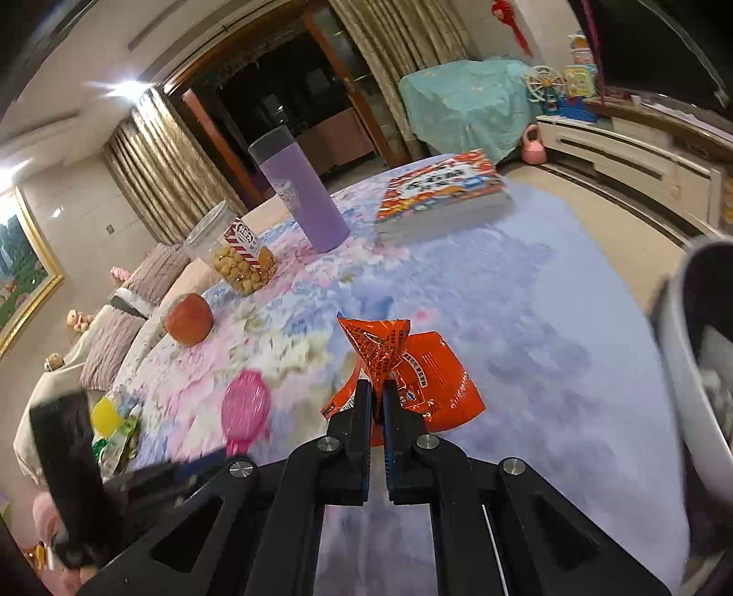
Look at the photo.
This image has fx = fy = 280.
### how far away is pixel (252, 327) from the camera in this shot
0.35 m.

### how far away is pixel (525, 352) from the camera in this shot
0.15 m.

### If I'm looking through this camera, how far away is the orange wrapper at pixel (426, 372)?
0.14 m.

